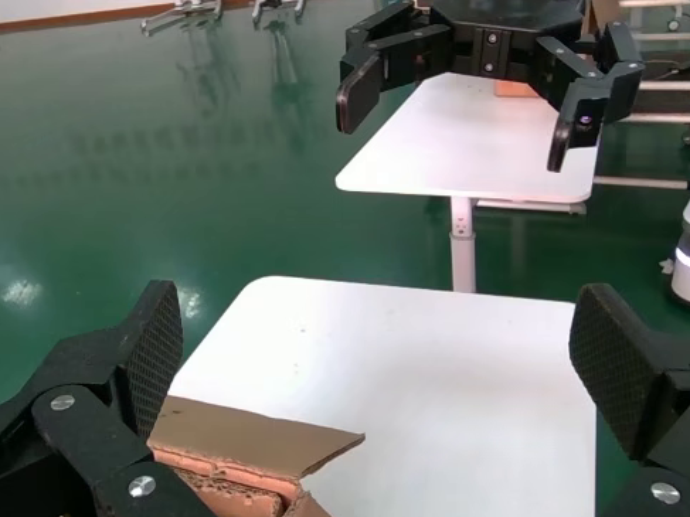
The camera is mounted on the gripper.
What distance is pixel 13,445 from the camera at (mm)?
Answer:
101
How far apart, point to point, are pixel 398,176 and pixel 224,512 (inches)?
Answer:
40.1
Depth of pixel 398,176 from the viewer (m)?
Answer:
1.346
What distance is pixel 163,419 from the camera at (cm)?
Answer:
48.0
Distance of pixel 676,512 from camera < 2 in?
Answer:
no
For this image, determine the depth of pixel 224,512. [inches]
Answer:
16.1
